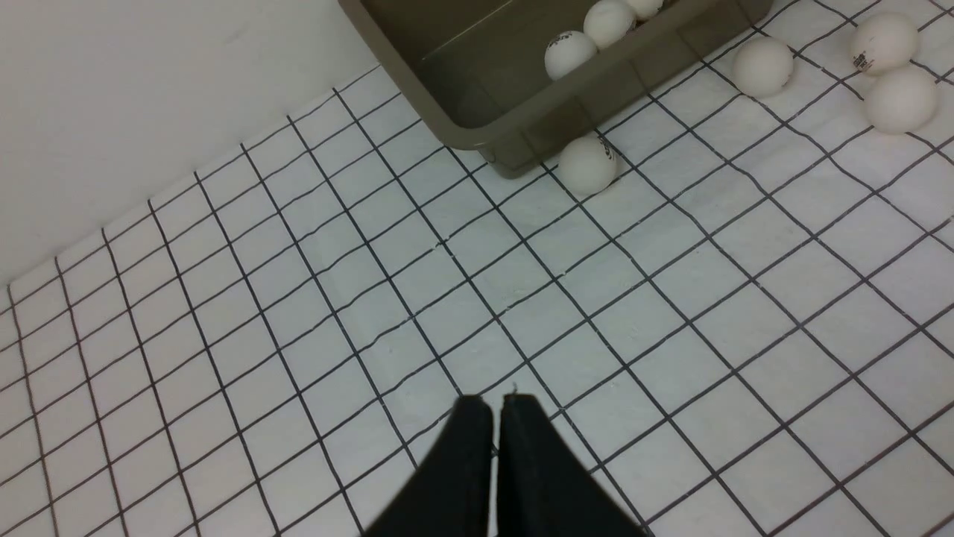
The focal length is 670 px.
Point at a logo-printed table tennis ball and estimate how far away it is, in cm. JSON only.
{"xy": [571, 49], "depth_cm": 48.9}
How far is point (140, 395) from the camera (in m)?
0.499
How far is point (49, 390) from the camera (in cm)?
52.5
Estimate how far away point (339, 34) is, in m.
0.565
